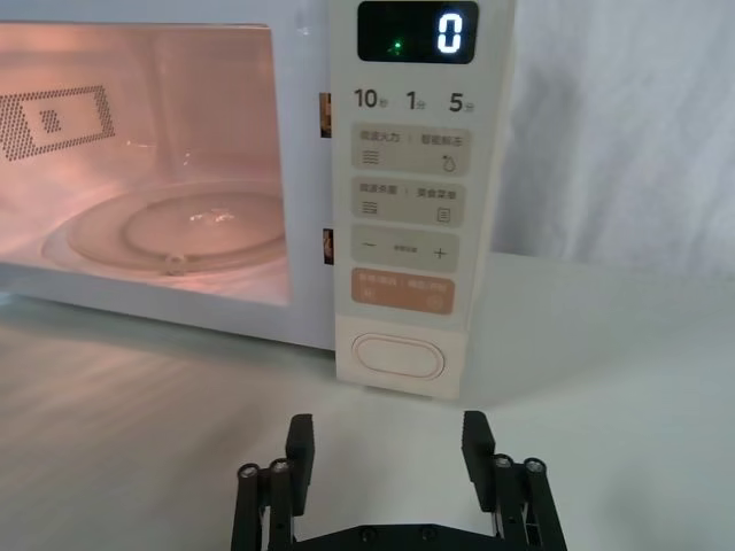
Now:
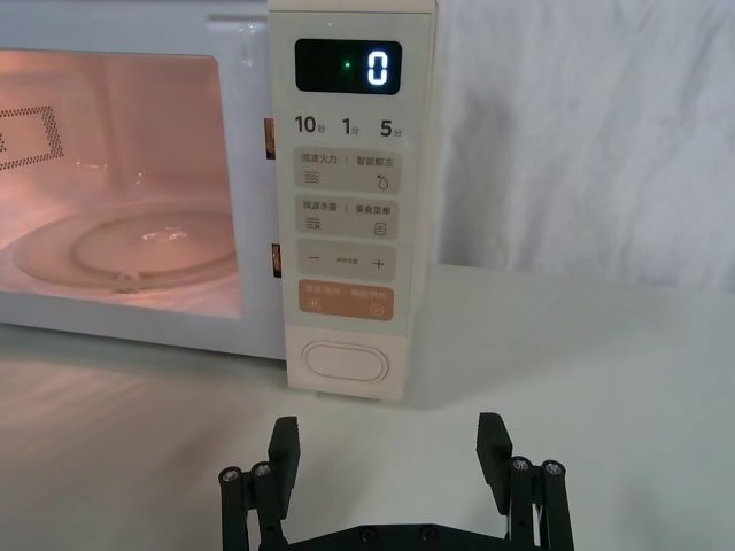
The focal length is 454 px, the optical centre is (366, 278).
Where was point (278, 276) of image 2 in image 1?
[329, 262]
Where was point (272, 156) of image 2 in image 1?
[328, 135]
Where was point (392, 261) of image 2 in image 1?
[455, 250]
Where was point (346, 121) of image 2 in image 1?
[411, 94]
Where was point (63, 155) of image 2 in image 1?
[114, 135]
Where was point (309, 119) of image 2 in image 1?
[370, 93]
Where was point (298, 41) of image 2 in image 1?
[361, 5]
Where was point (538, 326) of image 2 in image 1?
[602, 323]
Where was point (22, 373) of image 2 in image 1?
[73, 353]
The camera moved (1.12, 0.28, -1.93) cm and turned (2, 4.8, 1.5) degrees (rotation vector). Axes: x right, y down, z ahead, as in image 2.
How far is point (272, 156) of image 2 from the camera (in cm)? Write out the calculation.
In image 1: (328, 135)
Lens distortion: small
Corrected for the turn = (328, 135) rotated by (-2, -4.8, -1.5) degrees = (286, 152)
Disparity in x = 286 - 272 = 14 px
Pixels from centre = 286 - 366 = -80 px
Depth = (focal length × move right - pixels from centre × move ahead) / disparity = (454 × 1.12 - (-80) × (-1.93)) / 14 = (508.48 - 154.4) / 14 = 354.08 / 14 = 25.3 cm
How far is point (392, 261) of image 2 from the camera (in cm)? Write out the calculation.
In image 1: (455, 250)
Lens distortion: small
Corrected for the turn = (455, 250) rotated by (-2, -4.8, -1.5) degrees = (415, 264)
Disparity in x = 415 - 392 = 23 px
Pixels from centre = 415 - 366 = 49 px
Depth = (focal length × move right - pixels from centre × move ahead) / disparity = (454 × 1.12 - 49 × (-1.93)) / 23 = (508.48 - (-94.57)) / 23 = 603.05 / 23 = 26.2 cm
